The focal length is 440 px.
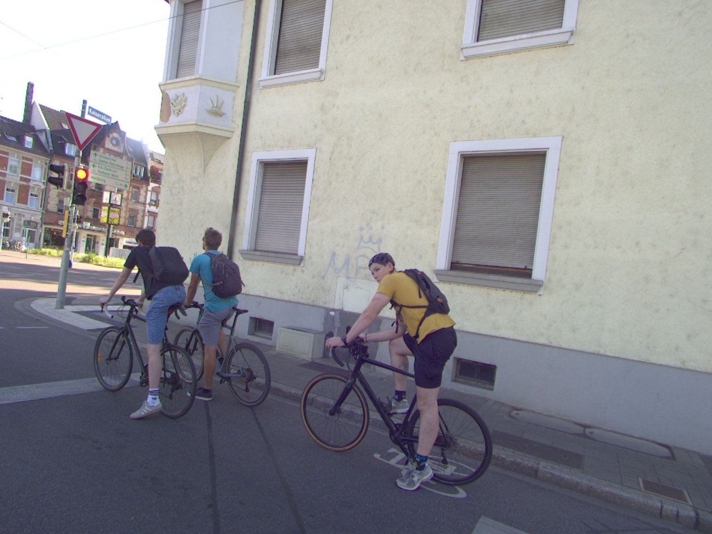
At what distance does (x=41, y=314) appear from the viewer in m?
8.86

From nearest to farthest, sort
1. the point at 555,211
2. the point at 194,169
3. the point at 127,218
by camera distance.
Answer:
the point at 555,211
the point at 194,169
the point at 127,218

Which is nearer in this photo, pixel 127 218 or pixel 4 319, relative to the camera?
pixel 4 319

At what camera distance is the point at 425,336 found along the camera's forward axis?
356cm

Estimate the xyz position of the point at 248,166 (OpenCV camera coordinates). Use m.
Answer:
(-2.17, -1.95, 8.91)

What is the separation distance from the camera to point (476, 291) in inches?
262

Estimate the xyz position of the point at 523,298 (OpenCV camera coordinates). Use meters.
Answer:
(2.33, 0.42, 6.34)

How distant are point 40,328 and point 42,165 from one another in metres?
56.6

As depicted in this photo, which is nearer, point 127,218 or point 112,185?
point 112,185

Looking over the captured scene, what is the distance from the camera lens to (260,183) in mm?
8865

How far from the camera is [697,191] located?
5.58 metres

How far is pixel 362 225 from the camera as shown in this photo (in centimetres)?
759

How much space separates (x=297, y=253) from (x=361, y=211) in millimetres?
1546

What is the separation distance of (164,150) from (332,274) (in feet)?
17.4

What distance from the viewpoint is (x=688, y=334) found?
546cm

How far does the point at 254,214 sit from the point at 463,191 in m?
4.10

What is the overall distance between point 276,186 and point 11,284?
10.5 meters

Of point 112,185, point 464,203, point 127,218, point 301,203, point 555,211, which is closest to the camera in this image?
point 555,211

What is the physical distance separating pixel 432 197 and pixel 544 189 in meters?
1.58

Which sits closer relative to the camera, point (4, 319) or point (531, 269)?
point (531, 269)

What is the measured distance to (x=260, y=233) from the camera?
882cm

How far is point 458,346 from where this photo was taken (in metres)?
3.58

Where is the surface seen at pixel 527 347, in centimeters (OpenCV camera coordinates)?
(233, 106, 619)
